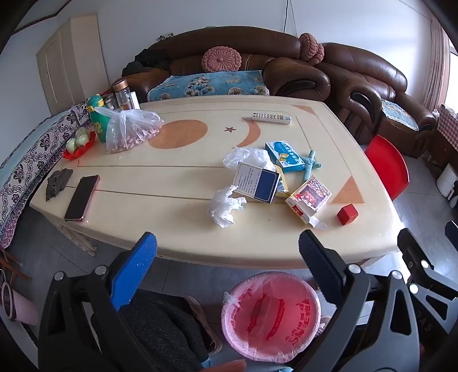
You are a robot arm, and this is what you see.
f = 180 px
[request] If the remote gets picked up only if it is not farther from the camera than the small red cube at [347, 214], does the remote get picked up?
[reply] No
[request] When pixel columns are numbered from the right, which object has the smaller column index, the small red cube at [347, 214] or the crumpled white tissue?
[reply] The small red cube
[request] Trimming a strip off just one side edge, which side, right or left, would you crop to cut out the small red cube at [347, 214] but keep the phone?
[reply] Right
[request] Setting something down next to the crumpled white tissue but not between the phone and the crumpled white tissue, which side of the crumpled white tissue should it go, right or left?
[reply] Right
[request] If the image is read out row by row starting from the top, is the phone reached before the remote?
[reply] No
